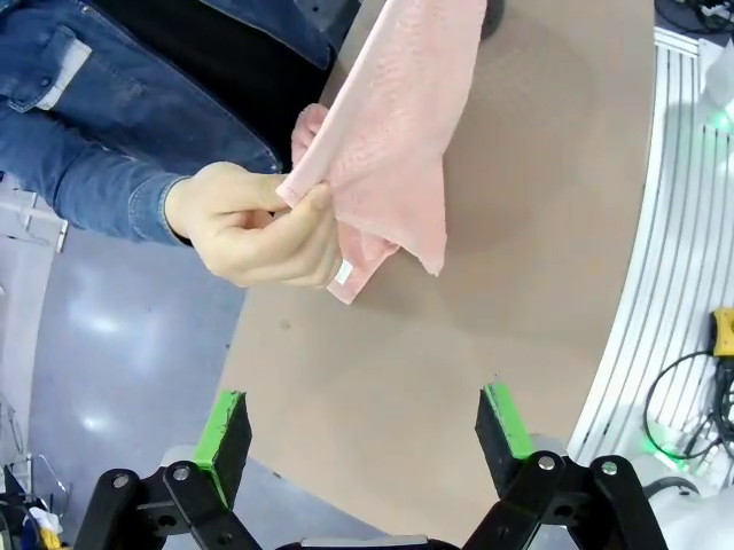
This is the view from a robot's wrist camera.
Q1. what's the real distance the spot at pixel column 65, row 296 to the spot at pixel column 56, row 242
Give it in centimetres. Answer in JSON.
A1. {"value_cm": 49}

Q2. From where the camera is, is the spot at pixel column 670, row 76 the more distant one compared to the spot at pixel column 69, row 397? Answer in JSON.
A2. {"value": false}

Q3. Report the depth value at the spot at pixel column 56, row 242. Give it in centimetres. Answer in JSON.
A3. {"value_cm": 263}

